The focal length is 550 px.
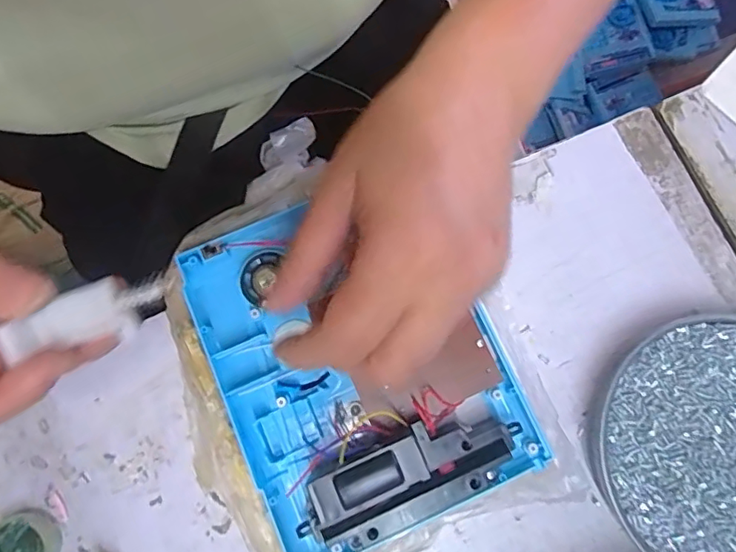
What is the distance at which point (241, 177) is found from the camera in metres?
0.378

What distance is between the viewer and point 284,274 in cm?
21.7

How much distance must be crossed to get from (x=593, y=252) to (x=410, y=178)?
0.620 feet

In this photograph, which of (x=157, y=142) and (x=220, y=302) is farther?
(x=157, y=142)

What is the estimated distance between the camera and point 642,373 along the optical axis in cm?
30.6

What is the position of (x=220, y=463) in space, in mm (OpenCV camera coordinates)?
(-69, 87, 267)

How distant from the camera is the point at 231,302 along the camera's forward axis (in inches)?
11.16

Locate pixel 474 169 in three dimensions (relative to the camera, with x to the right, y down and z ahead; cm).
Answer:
(3.8, -3.9, 19.6)

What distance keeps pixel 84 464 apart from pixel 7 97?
19.3 centimetres

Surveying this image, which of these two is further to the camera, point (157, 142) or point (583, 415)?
point (157, 142)

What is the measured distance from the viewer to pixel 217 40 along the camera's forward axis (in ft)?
0.748

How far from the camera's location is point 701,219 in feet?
1.090

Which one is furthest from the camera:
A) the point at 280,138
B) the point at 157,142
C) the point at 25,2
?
the point at 157,142

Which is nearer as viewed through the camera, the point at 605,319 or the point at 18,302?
the point at 18,302

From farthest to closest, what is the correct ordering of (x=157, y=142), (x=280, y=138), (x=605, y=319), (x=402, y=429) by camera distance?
1. (x=157, y=142)
2. (x=605, y=319)
3. (x=280, y=138)
4. (x=402, y=429)

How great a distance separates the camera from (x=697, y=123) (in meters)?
0.335

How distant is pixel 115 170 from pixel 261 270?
168 mm

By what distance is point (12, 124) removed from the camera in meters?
0.244

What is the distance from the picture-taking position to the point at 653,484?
29.9cm

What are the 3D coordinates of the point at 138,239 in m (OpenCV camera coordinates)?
(-0.159, -0.026, 0.381)

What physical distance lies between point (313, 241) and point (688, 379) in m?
0.227

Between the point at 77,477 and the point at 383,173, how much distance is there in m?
0.242

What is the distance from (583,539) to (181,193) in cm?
31.8
